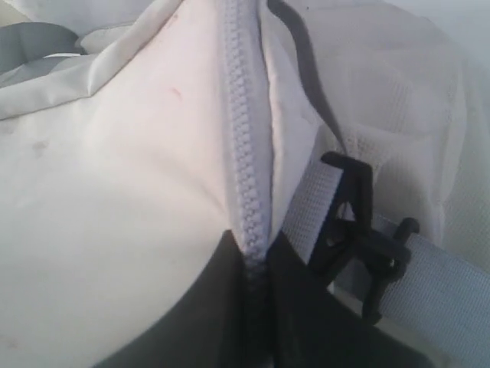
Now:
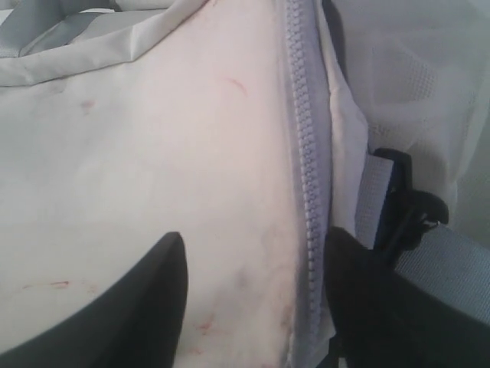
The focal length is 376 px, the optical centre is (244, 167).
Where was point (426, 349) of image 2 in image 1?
on the gripper
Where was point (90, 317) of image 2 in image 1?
on the gripper
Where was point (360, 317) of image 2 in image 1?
on the gripper
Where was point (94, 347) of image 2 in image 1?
on the gripper
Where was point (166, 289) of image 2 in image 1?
on the gripper
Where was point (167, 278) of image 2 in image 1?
on the gripper
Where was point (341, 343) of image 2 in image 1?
on the gripper
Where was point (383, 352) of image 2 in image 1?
on the gripper
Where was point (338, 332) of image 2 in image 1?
on the gripper
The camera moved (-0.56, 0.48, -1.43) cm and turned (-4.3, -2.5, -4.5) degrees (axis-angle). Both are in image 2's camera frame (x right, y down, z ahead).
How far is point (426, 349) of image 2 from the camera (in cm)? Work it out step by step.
Same point in image 1: it moves with the camera, so can't triangulate
Depth ≈ 5.8 cm
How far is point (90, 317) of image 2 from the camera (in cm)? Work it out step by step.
Same point in image 1: it moves with the camera, so can't triangulate
Depth ≈ 7.5 cm
